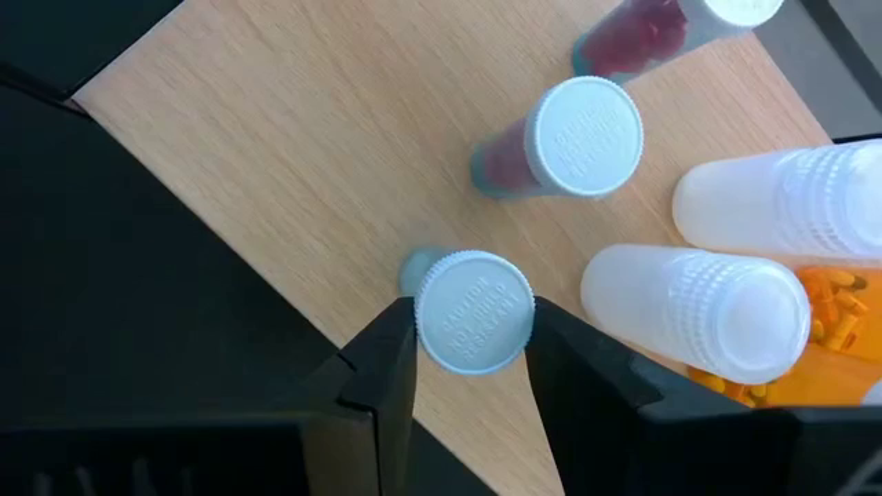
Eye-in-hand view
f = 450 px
how wide would u say the white cap seen at (476, 305) is
Answer in millimeters. Digits only.
Answer: 26
Which lies at the greater depth: the white bottle seen at (788, 201) or the white cap seen at (476, 305)?
Answer: white bottle
